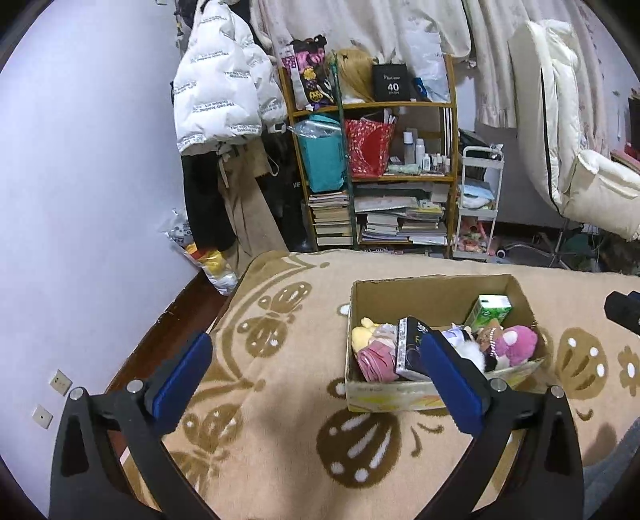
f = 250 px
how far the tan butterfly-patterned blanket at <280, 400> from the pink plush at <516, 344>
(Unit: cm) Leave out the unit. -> 32.0
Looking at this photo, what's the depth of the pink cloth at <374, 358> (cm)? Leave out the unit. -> 22.4
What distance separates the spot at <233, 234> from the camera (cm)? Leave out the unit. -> 107.8
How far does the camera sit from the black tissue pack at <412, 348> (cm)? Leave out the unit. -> 22.9
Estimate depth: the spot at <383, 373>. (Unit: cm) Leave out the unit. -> 21.9
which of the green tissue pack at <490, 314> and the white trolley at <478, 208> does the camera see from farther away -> white trolley
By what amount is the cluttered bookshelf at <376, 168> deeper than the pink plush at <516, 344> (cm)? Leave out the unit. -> 77.5
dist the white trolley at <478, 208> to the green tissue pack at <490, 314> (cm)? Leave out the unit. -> 84.2
